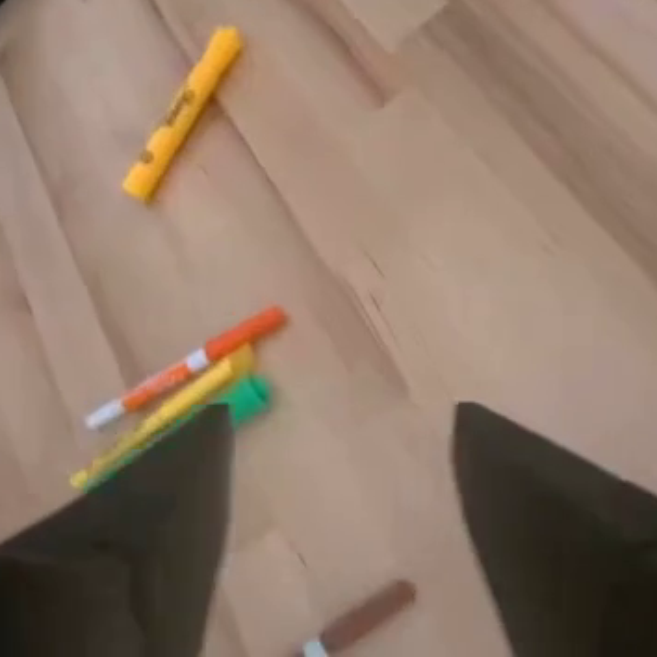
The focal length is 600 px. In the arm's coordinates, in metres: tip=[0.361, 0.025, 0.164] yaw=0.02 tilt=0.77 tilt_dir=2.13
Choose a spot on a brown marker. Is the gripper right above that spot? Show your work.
Brown marker: pixel (351, 628)
Where the gripper would land: (495, 470)
Offset right in the picture ≈ -0.065 m
Offset up in the picture ≈ -0.067 m
Picture right, in the arm's axes = (cos(yaw), sin(yaw)) = (cos(0.02), sin(0.02)) = (1.000, 0.020)
Picture up, in the arm's axes = (-sin(yaw), cos(yaw)) = (-0.020, 1.000)
Move = offset right × picture right + offset up × picture up = -0.065 × (1.000, 0.020) + (-0.067) × (-0.020, 1.000) = (-0.064, -0.068) m
New position = tip + move = (0.361, 0.025) + (-0.064, -0.068) = (0.297, -0.043) m
Distance to move = √((-0.064)² + (-0.068)²) = 0.093 m
Lined up (within 0.02 m)? 0.093 ≥ 0.02, so no
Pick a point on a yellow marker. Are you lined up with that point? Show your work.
Yellow marker: pixel (149, 167)
Where the gripper would land: (495, 470)
Offset right in the picture ≈ -0.183 m
Offset up in the picture ≈ 0.182 m
Picture right, in the arm's axes = (cos(yaw), sin(yaw)) = (cos(0.02), sin(0.02)) = (1.000, 0.020)
Picture up, in the arm's axes = (-sin(yaw), cos(yaw)) = (-0.020, 1.000)
Move = offset right × picture right + offset up × picture up = -0.183 × (1.000, 0.020) + 0.182 × (-0.020, 1.000) = (-0.187, 0.178) m
New position = tip + move = (0.361, 0.025) + (-0.187, 0.178) = (0.174, 0.203) m
Distance to move = √((-0.187)² + 0.178²) = 0.258 m
Lined up (within 0.02 m)? 0.258 ≥ 0.02, so no
